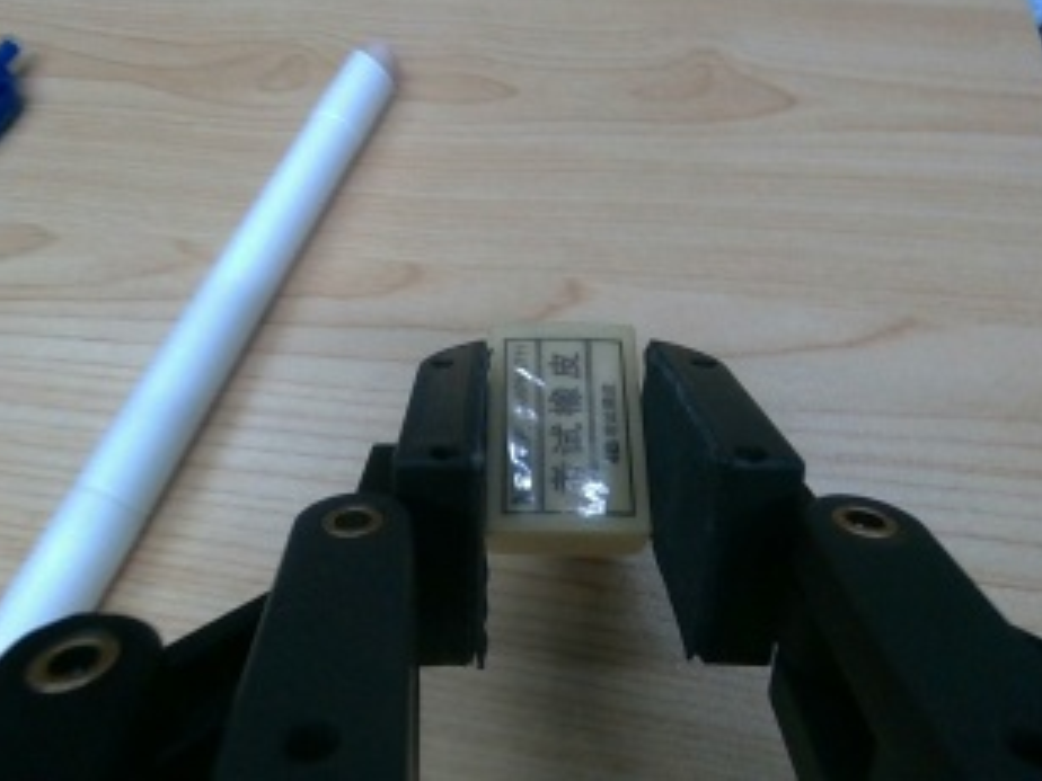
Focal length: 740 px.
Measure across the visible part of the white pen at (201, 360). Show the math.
True size ≈ 1.2 cm
Edge pixels: (167, 339), (227, 377)
Size in the image = sqrt((227 - 167)^2 + (377 - 339)^2) = 71 px
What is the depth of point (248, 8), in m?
0.201
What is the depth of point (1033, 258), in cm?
15.0
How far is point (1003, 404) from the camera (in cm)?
13.4
